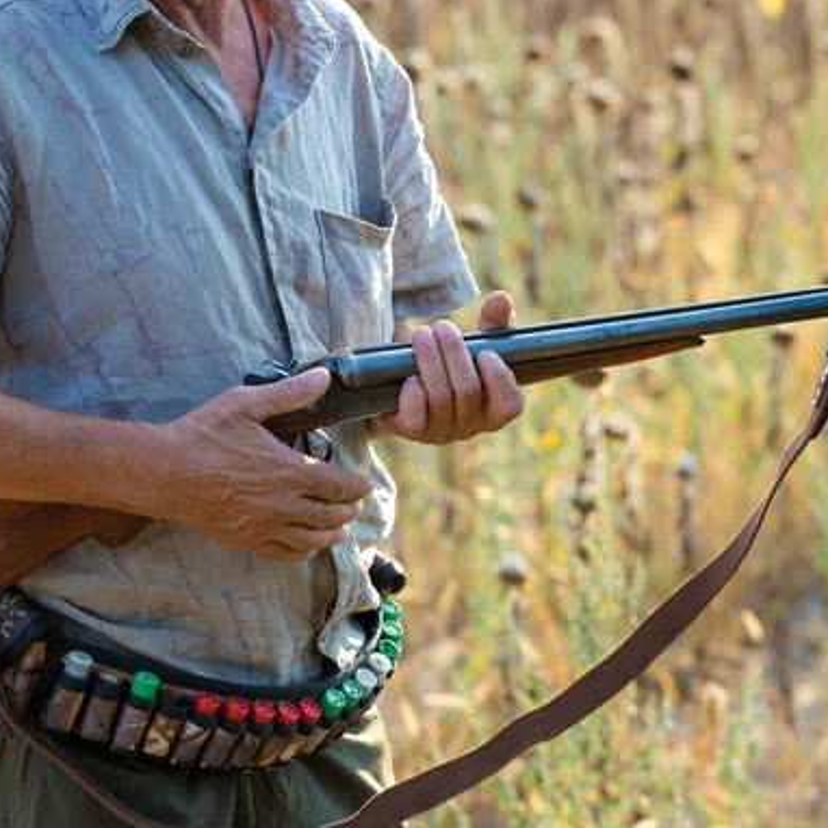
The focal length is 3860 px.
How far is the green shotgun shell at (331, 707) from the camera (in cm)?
433.0
